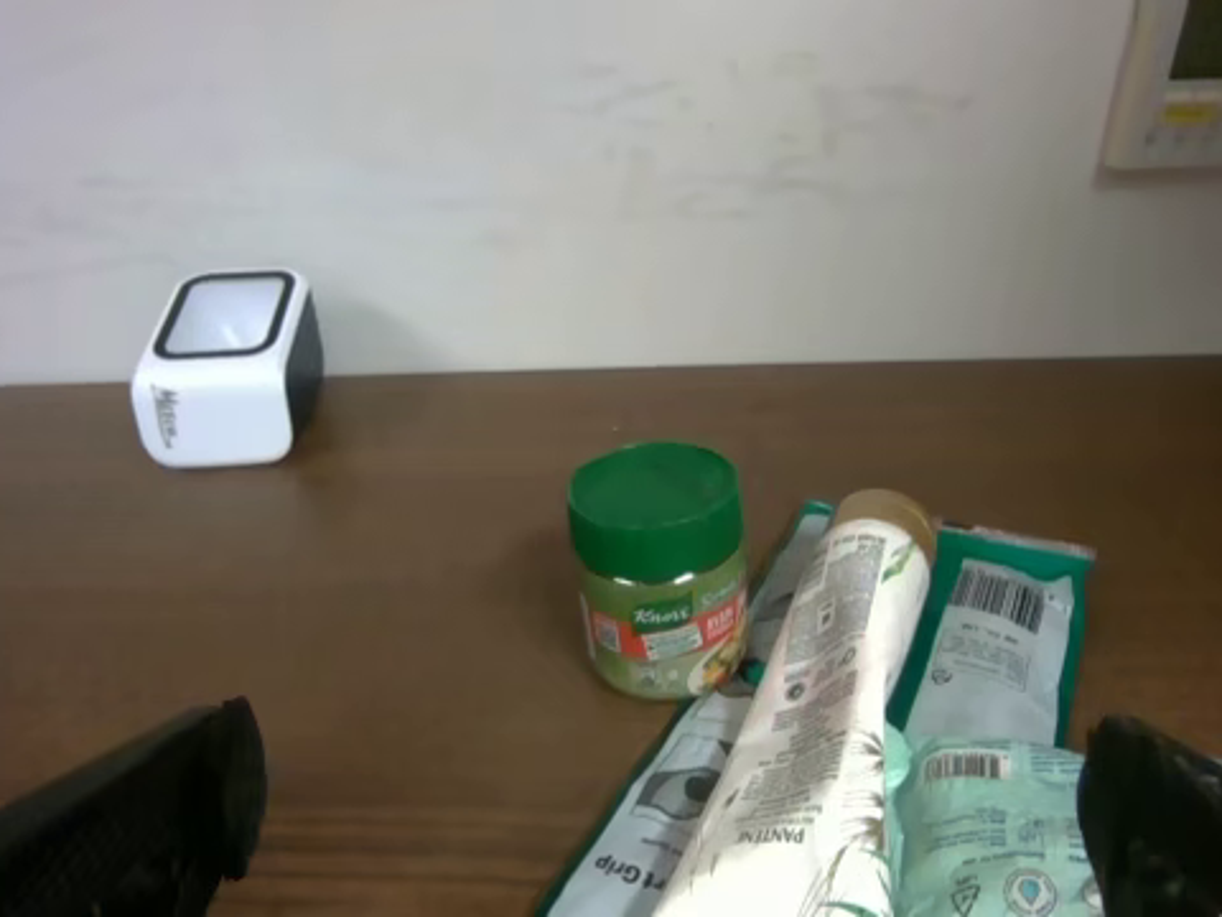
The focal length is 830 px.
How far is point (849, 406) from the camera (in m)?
0.55
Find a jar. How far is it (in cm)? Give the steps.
Position in the image: (658, 599)
Edges: (651, 445), (668, 699)
Apparent span = √((668 − 651)² + (699 − 445)²) = 255 px
True span ≈ 9.8 cm
Depth = focal length × true span ÷ apparent span = 830 × 9.8 ÷ 255 = 31.9 cm
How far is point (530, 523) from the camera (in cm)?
43.3
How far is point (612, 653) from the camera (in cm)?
31.8
